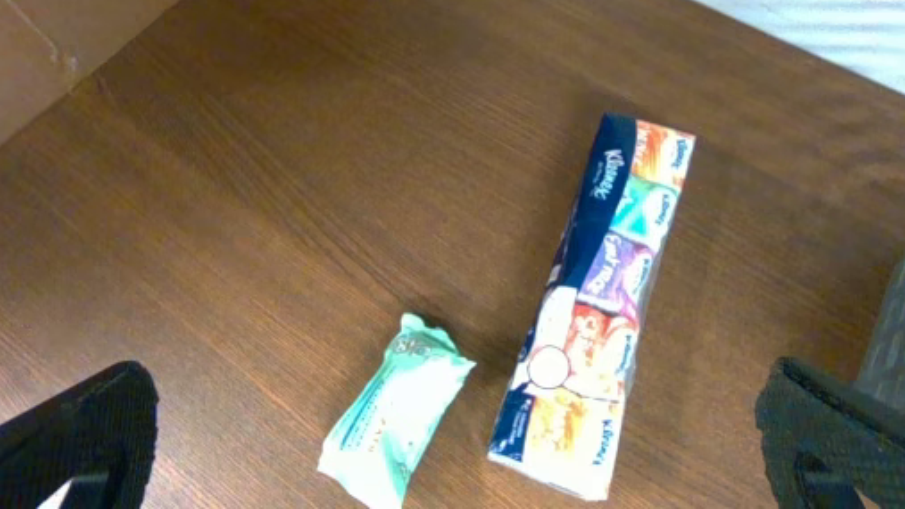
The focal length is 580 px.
Robot self-check: advance 400 mm in gripper direction; still short of the long colourful tissue pack located at 556,436? Answer yes or no.
=> No
Figure out if the end effector must move up or down in its own image frame to point at the pale green wipes packet located at 377,440.
=> Down
Say the move that gets the fingers lined up with the long colourful tissue pack located at 556,436. Answer in millimetres.
=> 46 mm right, 215 mm down
In this picture, the pale green wipes packet located at 377,440 is left of the gripper or right?
=> Left
300 mm forward along the gripper axis — would that still leave it short of the pale green wipes packet located at 377,440? Answer yes or no.
=> No
